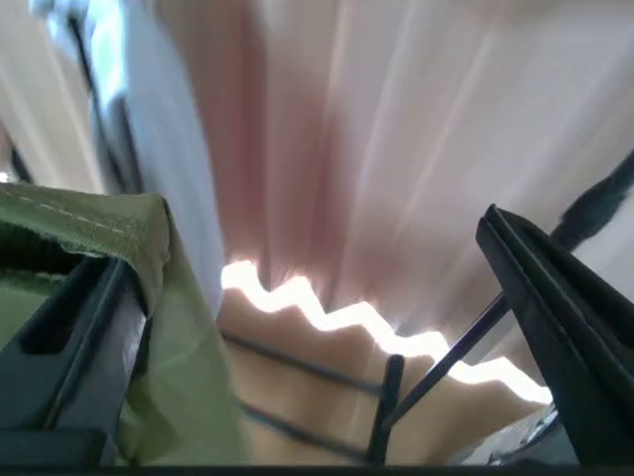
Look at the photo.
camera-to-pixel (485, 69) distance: 21.3 in
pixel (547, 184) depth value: 26.1 in
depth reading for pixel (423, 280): 37.0 in
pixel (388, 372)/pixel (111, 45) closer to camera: Pixel (111, 45)
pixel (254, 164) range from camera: 30.2 in
